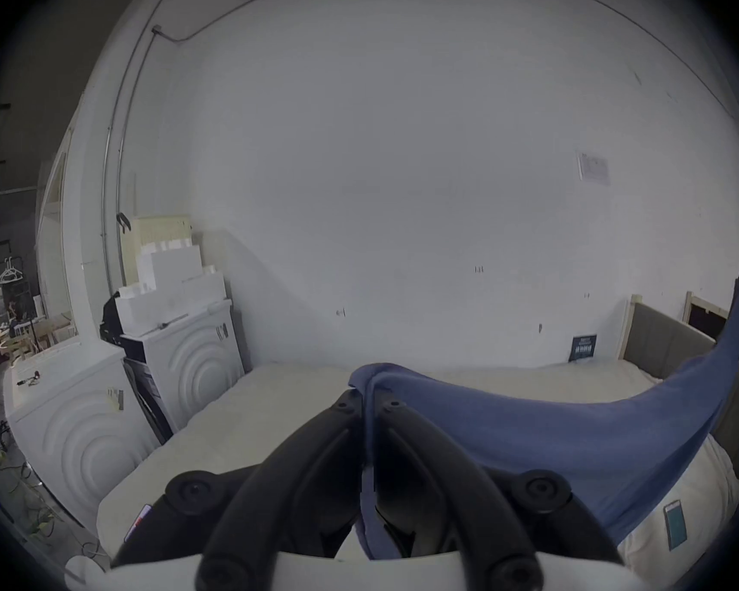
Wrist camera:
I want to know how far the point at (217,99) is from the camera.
Somewhere near 101.5 centimeters.
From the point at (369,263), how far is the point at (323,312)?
Roughly 33.8 centimeters.
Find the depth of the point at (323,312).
It's about 119.9 centimeters away.
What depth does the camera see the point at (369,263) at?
109.8 centimeters or so.
